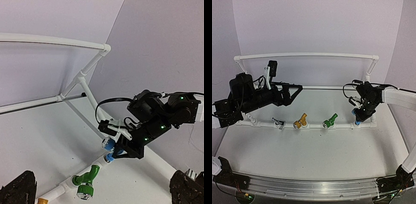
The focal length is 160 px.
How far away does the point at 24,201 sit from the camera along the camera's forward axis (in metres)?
0.08

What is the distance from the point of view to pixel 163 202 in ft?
1.59

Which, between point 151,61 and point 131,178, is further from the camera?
point 151,61

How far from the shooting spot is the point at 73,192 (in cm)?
41.8

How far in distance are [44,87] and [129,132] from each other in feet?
1.58

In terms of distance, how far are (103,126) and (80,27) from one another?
477 millimetres

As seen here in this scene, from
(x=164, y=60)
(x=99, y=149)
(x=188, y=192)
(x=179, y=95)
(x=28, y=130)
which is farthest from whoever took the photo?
(x=164, y=60)

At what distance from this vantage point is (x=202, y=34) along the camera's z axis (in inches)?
21.15

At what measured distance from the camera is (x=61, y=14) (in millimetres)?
549

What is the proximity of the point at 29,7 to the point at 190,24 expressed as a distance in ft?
2.11

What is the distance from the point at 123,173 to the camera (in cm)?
55.2

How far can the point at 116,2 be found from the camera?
0.70 m

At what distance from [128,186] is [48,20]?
0.68 m

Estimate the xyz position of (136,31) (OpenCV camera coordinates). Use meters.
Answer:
(0.170, -0.355, 0.726)

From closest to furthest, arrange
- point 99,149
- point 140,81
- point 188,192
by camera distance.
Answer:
1. point 188,192
2. point 99,149
3. point 140,81

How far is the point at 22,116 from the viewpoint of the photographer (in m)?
0.60

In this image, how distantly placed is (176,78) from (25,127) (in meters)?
0.66

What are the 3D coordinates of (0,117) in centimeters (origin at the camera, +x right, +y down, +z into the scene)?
(-40.3, 6.1, 53.8)

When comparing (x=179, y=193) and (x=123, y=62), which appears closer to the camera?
(x=179, y=193)

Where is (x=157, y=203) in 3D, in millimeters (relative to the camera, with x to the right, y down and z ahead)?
(200, 370, 471)

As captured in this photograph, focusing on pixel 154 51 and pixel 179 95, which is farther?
pixel 154 51

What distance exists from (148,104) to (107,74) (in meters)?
0.54

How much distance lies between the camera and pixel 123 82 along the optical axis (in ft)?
2.71
